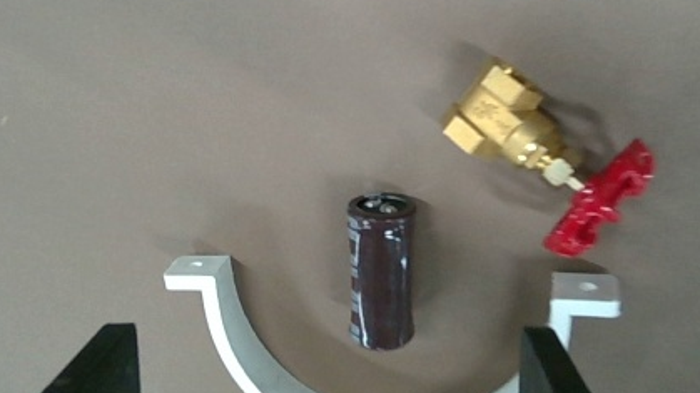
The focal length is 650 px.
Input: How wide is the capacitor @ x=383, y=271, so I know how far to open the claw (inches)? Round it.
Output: About 1 in.
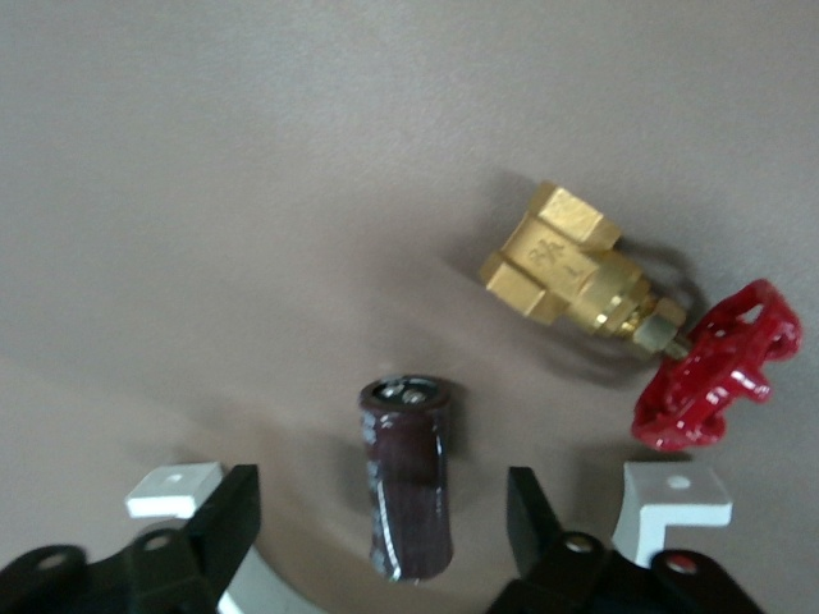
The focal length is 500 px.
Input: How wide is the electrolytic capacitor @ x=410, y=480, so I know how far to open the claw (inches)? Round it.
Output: About 1 in.
